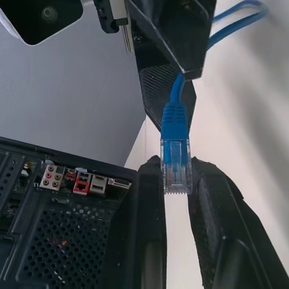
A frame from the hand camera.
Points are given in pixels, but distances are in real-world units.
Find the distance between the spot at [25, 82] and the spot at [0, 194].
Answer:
~45.3cm
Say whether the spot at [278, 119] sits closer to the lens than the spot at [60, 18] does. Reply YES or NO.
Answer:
NO
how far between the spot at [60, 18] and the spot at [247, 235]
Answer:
~14.8cm
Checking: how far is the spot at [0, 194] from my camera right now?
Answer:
~28.7cm
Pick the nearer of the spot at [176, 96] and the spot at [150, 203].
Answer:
the spot at [150, 203]
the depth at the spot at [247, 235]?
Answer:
~5.9cm
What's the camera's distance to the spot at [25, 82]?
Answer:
~64.9cm
